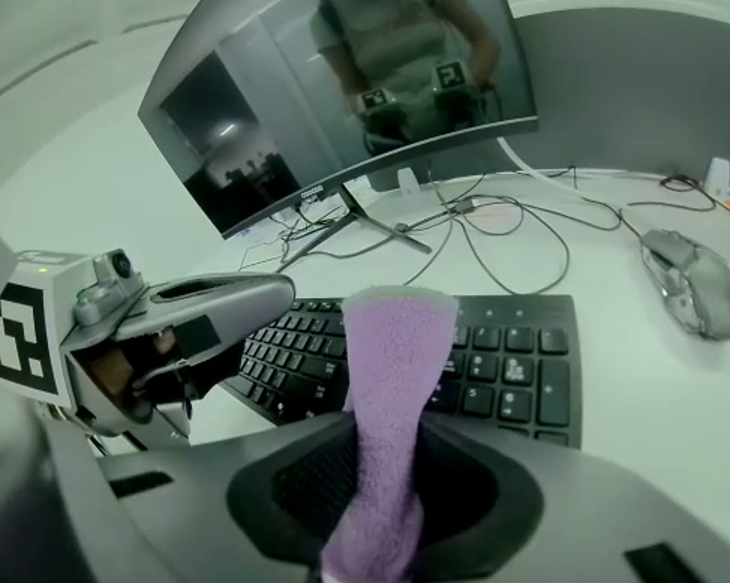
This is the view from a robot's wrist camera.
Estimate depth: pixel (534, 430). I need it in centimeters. 7.9 centimeters
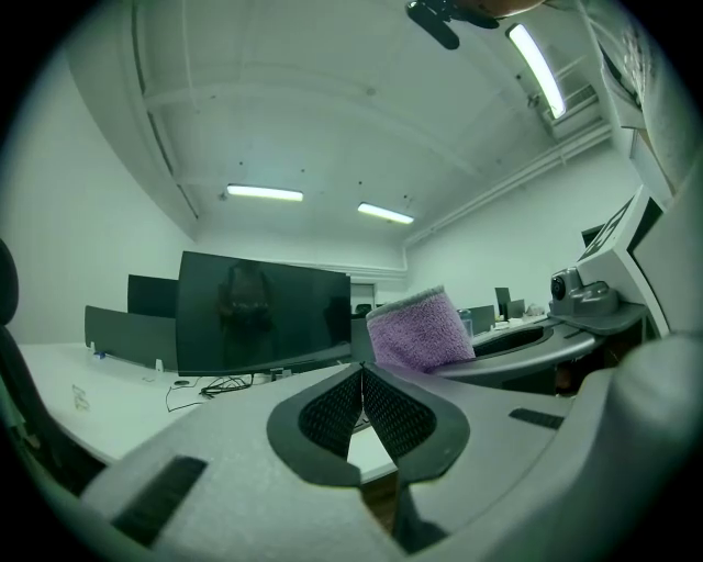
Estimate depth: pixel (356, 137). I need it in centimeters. 200.7 centimeters
